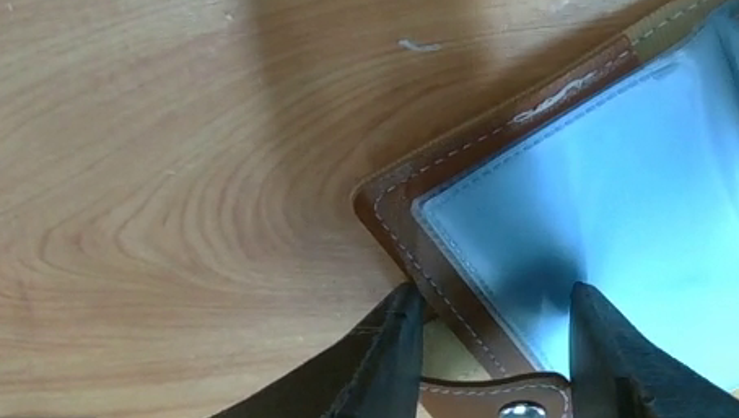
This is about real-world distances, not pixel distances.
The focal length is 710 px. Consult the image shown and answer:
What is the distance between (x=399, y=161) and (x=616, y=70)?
43 mm

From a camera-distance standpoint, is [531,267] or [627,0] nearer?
[627,0]

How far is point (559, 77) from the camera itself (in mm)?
123

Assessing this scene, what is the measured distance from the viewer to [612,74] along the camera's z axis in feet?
0.396

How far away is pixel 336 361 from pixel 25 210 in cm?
7.1

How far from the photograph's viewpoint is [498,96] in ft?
0.414

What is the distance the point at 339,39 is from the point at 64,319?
0.081 m

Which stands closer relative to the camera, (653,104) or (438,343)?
(653,104)

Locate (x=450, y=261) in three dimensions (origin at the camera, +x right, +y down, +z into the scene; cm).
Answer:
(1.6, 1.0, 13.7)

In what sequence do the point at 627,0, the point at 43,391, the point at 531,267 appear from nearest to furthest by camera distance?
the point at 627,0
the point at 531,267
the point at 43,391

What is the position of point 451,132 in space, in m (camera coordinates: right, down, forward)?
(0.015, -0.014, 0.130)

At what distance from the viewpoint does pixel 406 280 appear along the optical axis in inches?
5.85

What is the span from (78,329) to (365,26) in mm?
86

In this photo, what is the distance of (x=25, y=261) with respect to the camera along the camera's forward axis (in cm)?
14.4

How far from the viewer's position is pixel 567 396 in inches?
5.28

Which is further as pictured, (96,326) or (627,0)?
(96,326)

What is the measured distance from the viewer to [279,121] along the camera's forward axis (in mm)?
129

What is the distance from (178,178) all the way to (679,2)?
0.311ft

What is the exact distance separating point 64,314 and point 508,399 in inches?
3.53

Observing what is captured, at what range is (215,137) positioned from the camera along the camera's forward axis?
0.428 feet

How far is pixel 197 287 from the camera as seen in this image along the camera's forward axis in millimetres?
149

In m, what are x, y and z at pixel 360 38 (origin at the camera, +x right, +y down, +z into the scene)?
(-0.001, -0.029, 0.120)

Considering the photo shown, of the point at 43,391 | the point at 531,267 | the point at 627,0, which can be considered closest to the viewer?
the point at 627,0
